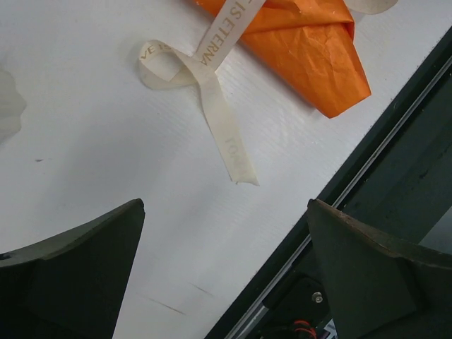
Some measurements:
- how far left or right do the fingers have to go to be in line with the cream ribbon located at (x=237, y=13)
- right: 1.1 cm
- How far away along the pointing direction is the cream ribbon located at (x=237, y=13) from the gripper fingertips?
- 16.3 cm
